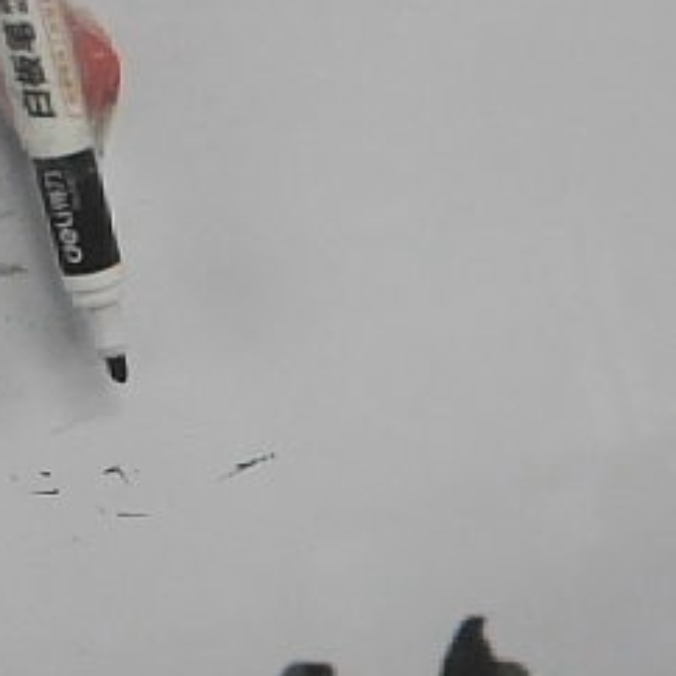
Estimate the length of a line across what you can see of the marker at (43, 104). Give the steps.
Real span ≈ 1.8 cm
Edges: (8, 115), (86, 92)
Span in the image = √((86 − 8)² + (115 − 92)²) = 81 px
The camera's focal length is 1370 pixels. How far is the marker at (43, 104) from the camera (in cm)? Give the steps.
Depth = focal length × real span ÷ span in the image = 1370 × 1.8 ÷ 81 = 30.4 cm
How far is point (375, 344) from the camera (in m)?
0.372
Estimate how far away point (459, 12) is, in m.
0.340
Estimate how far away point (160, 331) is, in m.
0.356
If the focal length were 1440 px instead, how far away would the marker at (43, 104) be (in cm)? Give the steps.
Depth = focal length × real span ÷ span in the image = 1440 × 1.8 ÷ 81 = 32.0 cm
